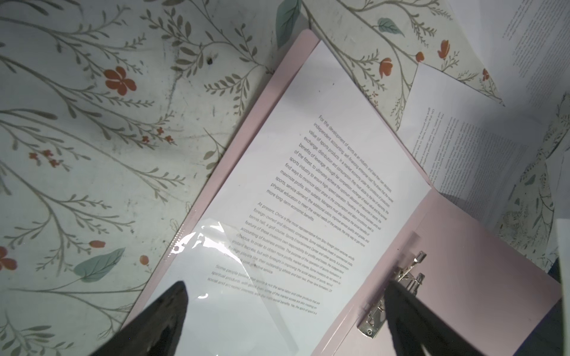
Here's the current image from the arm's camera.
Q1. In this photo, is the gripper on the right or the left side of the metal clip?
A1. Left

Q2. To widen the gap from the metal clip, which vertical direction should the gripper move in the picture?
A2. Up

